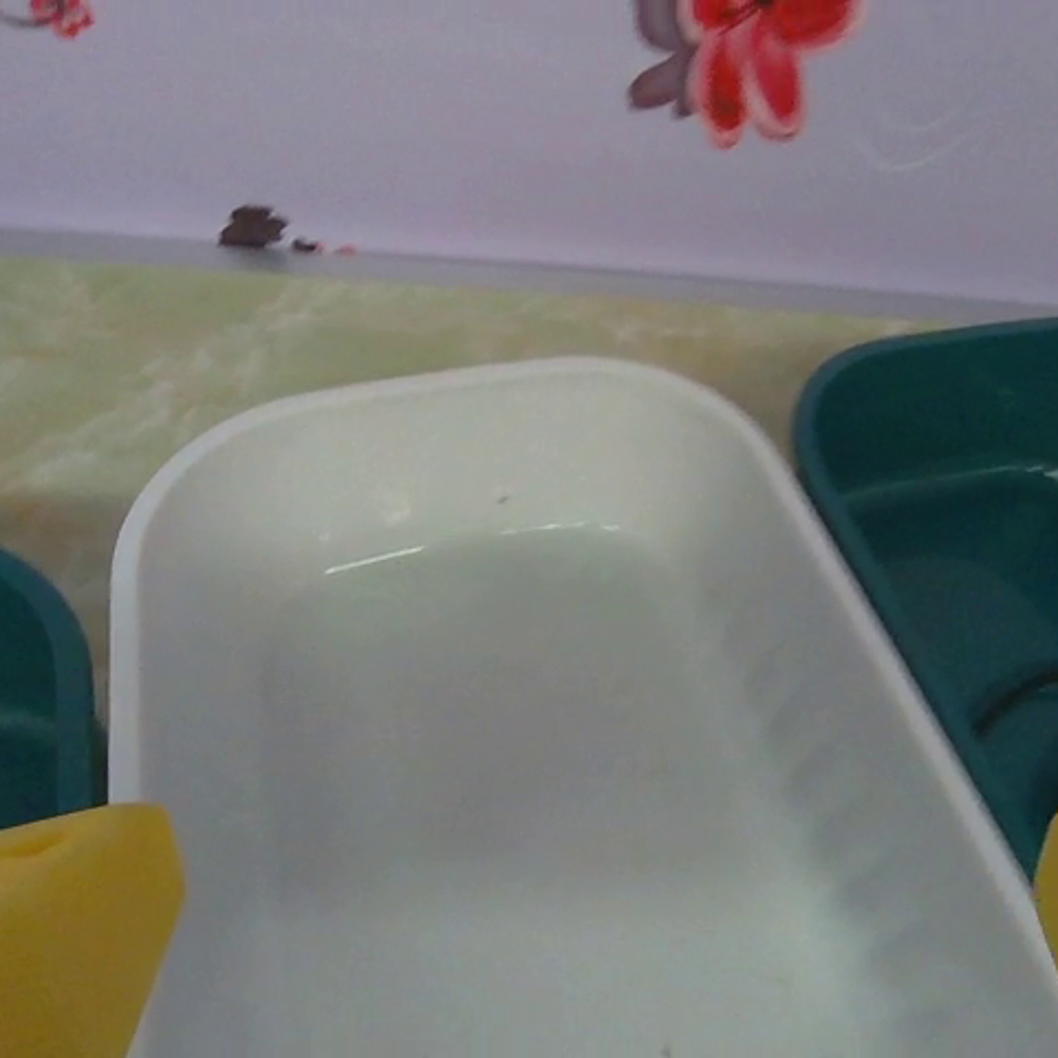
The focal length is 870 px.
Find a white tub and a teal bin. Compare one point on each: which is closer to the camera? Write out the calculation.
White tub: at (532, 732), depth ≈ 24.2 cm
Teal bin: at (1054, 497), depth ≈ 31.5 cm
Comparison: 24.2 < 31.5
Closer to the camera: white tub
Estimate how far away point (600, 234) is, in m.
0.39
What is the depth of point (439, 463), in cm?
25.3
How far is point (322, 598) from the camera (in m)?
0.26
